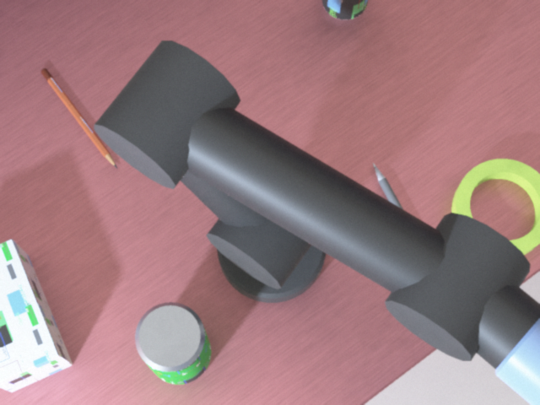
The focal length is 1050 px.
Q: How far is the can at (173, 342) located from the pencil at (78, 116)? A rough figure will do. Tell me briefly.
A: I get 32 cm.
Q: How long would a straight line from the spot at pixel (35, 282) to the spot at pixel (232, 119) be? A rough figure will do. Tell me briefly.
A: It's about 32 cm.
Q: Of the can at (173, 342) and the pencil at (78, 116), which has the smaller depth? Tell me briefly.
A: The can, by the look of it.
